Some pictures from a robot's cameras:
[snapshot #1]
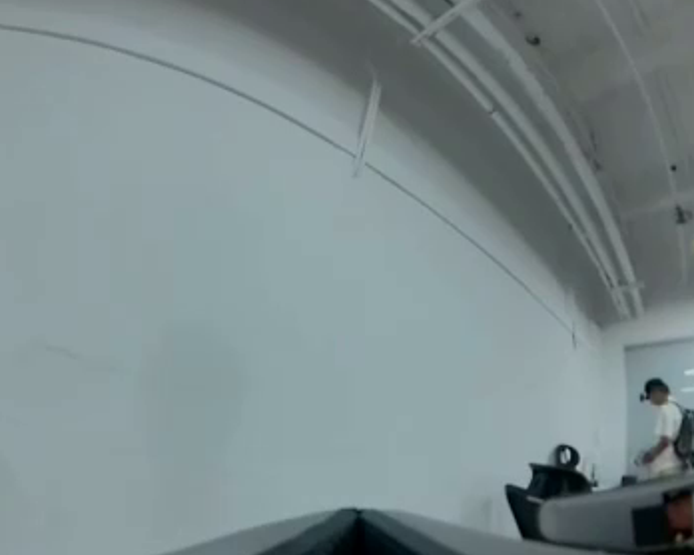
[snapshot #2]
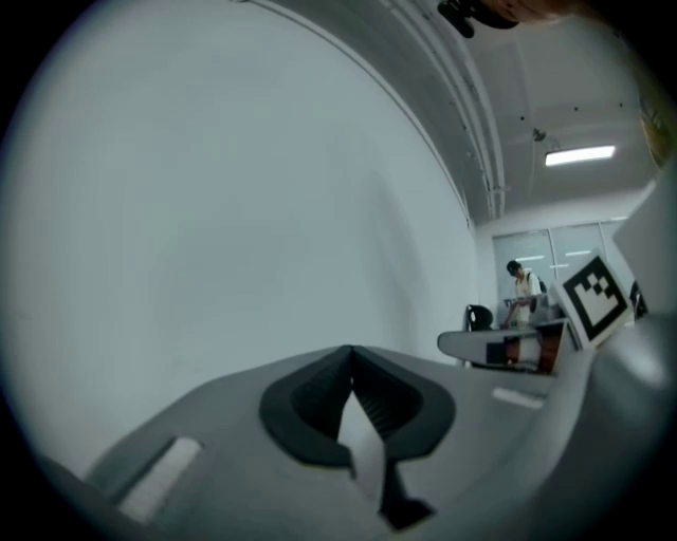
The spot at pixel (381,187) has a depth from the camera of 37 cm.
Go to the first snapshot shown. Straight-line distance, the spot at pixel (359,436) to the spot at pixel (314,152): 106 cm.
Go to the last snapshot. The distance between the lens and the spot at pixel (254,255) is 18 cm.
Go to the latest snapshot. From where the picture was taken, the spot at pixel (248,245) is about 17 cm away.
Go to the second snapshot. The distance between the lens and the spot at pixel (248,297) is 17 cm.
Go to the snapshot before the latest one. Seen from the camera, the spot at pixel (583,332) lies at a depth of 255 cm.
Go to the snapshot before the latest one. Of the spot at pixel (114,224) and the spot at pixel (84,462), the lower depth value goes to the spot at pixel (84,462).
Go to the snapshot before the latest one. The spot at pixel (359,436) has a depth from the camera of 89 cm.
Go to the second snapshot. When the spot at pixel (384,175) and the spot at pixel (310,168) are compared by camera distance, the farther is the spot at pixel (384,175).
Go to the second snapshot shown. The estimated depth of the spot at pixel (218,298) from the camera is 15 cm.
